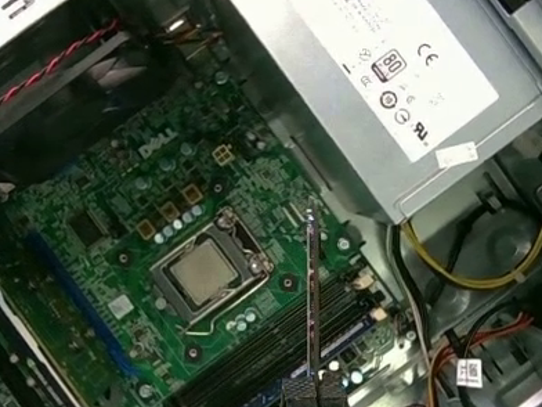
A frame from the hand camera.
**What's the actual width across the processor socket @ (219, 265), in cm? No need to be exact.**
7

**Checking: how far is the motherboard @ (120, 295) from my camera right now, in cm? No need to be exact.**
35

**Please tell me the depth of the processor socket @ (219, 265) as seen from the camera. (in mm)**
344

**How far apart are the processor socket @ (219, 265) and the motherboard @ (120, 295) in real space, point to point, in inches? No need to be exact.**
3

